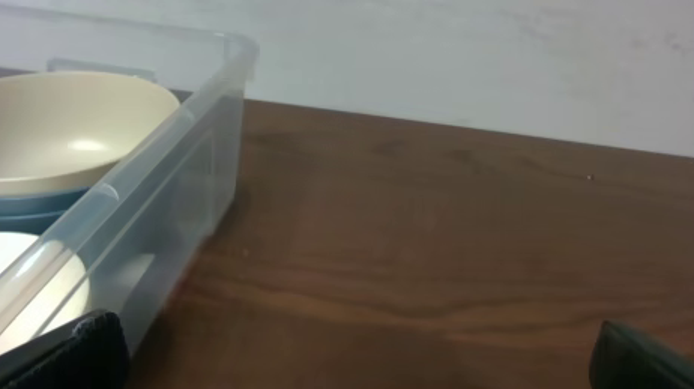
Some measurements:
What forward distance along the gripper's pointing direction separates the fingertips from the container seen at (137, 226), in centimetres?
12.6 centimetres.

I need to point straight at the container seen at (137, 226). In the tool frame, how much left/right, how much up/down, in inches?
Left 4.0 inches, then down 1.7 inches.

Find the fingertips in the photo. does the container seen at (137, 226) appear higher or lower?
Higher.

